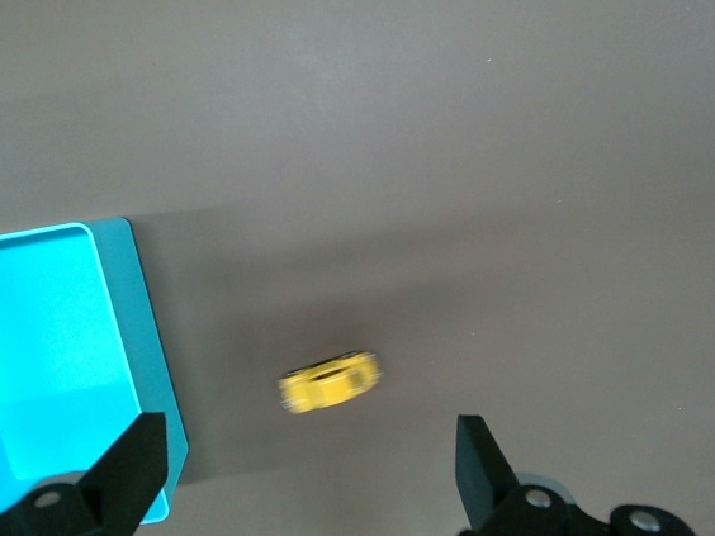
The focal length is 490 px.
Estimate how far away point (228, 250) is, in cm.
55.9
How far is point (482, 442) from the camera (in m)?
0.129
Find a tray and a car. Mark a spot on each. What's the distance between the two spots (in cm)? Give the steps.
Tray: at (50, 359), depth ≈ 58.0 cm
Car: at (330, 380), depth ≈ 52.5 cm
Offset in the image plane ≈ 33.5 cm
Depth offset = 58.0 − 52.5 = 5.5 cm
Straight-line distance = √(offset in the image plane² + depth offset²) = √(33.5² + 5.5²) = 33.9 cm
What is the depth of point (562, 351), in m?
0.588
